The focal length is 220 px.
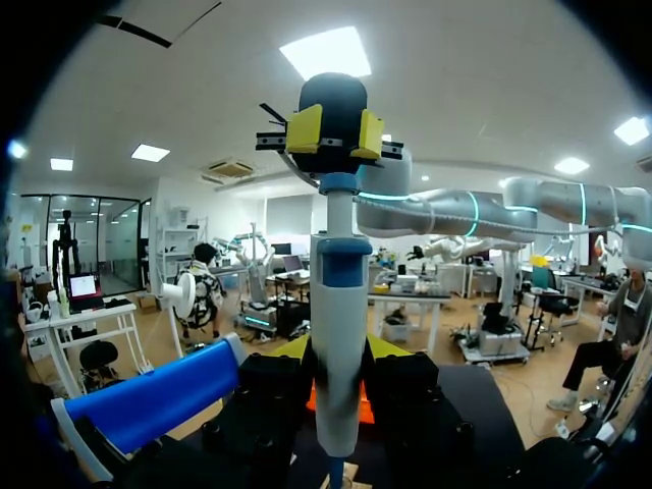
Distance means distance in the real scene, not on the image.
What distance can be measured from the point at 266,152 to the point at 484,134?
3263mm

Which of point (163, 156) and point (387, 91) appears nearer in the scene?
point (387, 91)

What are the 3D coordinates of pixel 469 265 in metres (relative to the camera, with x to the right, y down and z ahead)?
(2.847, 0.214, 4.006)

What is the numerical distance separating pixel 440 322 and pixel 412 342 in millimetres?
914

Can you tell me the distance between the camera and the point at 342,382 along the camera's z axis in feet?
0.304

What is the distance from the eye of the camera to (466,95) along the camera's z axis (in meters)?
1.388

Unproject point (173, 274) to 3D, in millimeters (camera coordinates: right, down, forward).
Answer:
(-3266, 386, 3452)

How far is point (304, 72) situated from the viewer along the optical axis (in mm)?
1302

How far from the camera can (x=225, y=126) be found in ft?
6.877

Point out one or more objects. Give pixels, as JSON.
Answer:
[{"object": "pipette", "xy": [338, 307]}]

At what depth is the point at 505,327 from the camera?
163.0cm

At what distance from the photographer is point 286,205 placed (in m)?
5.922

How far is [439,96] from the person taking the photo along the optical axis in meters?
1.536

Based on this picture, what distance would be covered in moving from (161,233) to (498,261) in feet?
19.419

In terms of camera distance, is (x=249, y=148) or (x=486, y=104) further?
(x=249, y=148)

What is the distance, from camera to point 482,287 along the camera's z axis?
400.0cm

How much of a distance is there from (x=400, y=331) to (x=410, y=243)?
2.943 meters

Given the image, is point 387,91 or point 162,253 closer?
point 387,91
